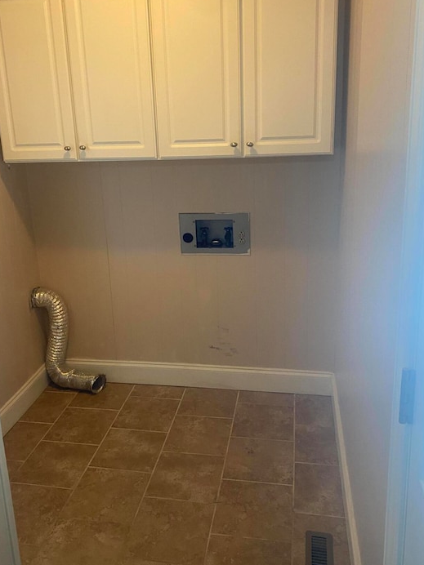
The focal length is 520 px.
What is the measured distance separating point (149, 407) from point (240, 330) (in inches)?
27.5

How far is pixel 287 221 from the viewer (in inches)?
114

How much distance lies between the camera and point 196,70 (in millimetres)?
2447

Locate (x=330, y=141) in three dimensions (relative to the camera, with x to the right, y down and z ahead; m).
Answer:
(0.56, -0.66, 2.45)

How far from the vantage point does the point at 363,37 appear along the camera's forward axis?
183cm

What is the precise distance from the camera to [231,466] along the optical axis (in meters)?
2.56

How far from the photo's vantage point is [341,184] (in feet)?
9.00

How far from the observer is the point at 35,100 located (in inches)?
102

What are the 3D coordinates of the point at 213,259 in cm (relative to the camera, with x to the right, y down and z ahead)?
(1, -14, 304)

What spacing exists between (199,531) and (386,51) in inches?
74.3

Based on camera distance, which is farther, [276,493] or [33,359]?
[33,359]

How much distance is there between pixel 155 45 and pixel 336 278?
61.0 inches

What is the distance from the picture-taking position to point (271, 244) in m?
2.95

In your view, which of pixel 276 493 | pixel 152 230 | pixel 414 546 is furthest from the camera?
pixel 152 230

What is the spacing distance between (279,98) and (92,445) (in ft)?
6.49

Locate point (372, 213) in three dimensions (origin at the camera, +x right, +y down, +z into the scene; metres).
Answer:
(0.48, -0.21, 1.57)

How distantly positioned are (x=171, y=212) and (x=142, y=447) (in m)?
1.29

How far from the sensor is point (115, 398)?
3.20 m

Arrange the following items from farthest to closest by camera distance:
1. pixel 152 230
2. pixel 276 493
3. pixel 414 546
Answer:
1. pixel 152 230
2. pixel 276 493
3. pixel 414 546

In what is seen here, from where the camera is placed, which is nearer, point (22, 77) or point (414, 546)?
point (414, 546)

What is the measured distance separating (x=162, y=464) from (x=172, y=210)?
4.46 ft

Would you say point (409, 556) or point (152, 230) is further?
point (152, 230)

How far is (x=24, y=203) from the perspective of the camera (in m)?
3.04
